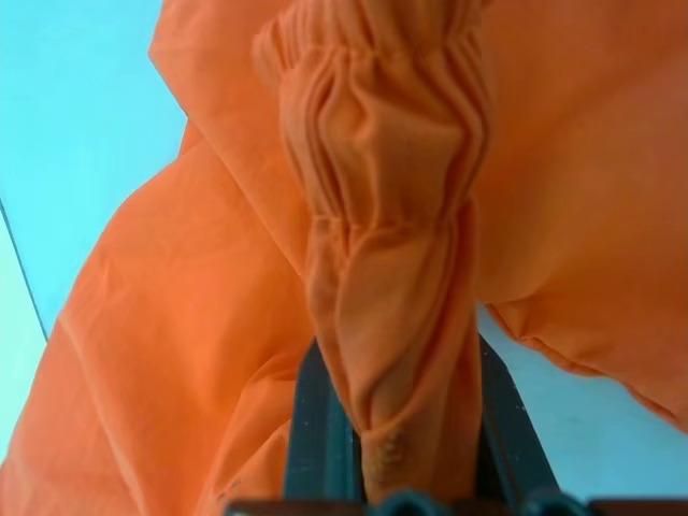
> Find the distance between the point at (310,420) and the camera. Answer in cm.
6.2 centimeters.
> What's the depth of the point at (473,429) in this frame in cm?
6.2 centimeters.
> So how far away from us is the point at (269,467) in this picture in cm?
8.4 centimeters.
